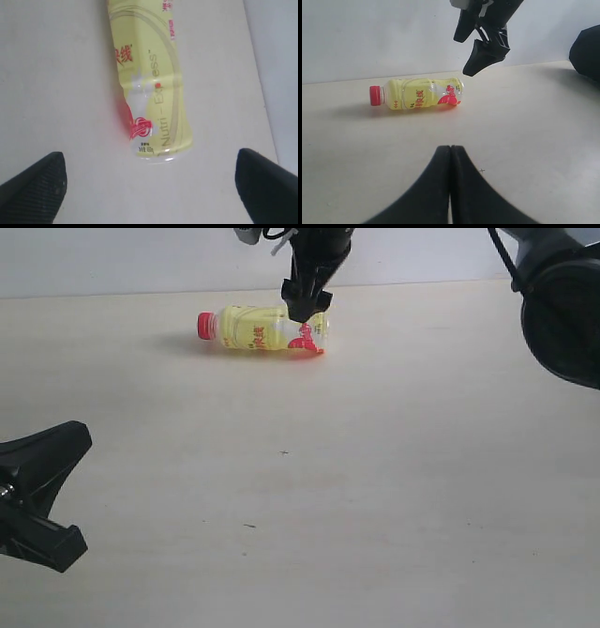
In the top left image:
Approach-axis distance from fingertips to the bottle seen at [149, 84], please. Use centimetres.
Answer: 9.8 cm
